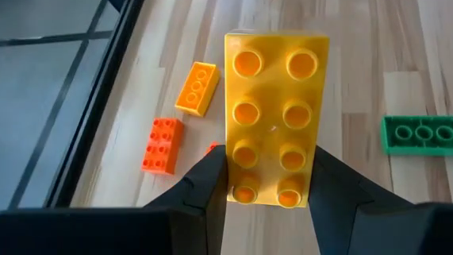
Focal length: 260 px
(1) To shift a digital zoom from framing the yellow-orange block seen at (x=275, y=63) to framing the red-orange block seen at (x=159, y=162), which horizontal direction must the view pan in the image, left or right?
Solution: left
(2) With the photo rotated by one half turn, is the red-orange block seen at (x=159, y=162) to the right or left of the yellow-orange block seen at (x=275, y=63)?
Solution: right
(3) Moving straight at a fixed speed, which of the red-orange block seen at (x=159, y=162) or the yellow-orange block seen at (x=275, y=63) would take the camera more seconds to touch?
Solution: the red-orange block
(4) For a loop over y counting up from 0 in top-left-origin pixel coordinates, which is reached first, the red-orange block seen at (x=159, y=162) or the yellow-orange block seen at (x=275, y=63)?
Solution: the yellow-orange block
